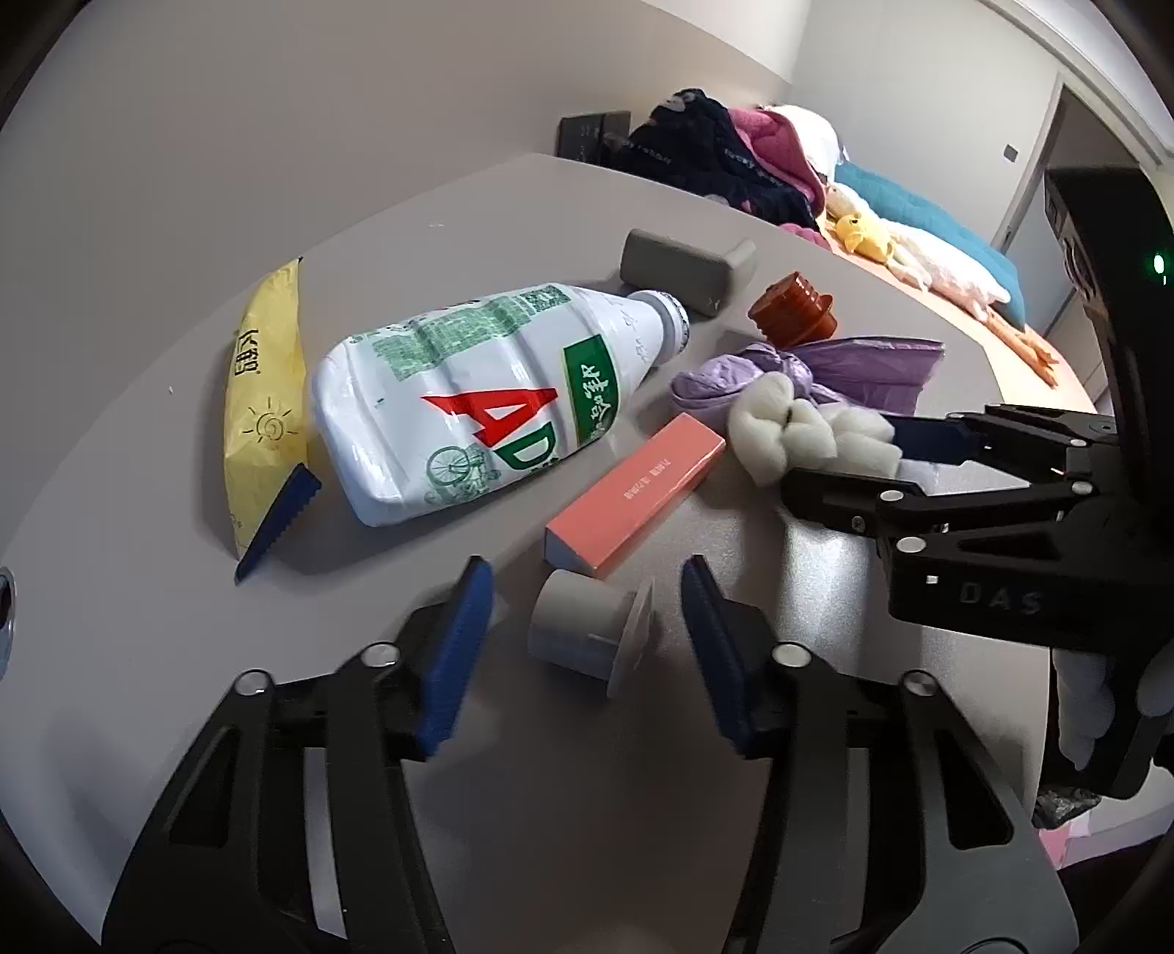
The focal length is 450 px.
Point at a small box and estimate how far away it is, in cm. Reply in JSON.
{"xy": [588, 538], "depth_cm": 11.9}
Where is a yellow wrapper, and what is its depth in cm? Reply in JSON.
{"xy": [266, 369], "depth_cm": 12.9}
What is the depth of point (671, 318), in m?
0.172
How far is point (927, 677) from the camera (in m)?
0.061
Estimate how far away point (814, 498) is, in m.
0.141
